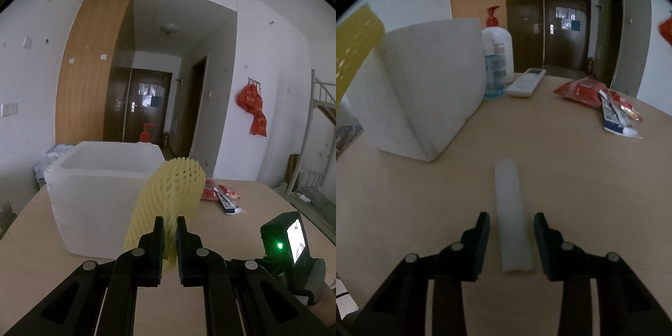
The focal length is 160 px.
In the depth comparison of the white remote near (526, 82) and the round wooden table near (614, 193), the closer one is the round wooden table.
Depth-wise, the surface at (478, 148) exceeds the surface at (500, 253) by 80 mm.
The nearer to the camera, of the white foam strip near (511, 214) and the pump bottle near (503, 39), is the white foam strip.
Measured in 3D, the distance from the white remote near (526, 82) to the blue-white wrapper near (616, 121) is 193 mm.
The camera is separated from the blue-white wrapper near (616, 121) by 198 mm.
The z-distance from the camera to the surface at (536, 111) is 239 mm.
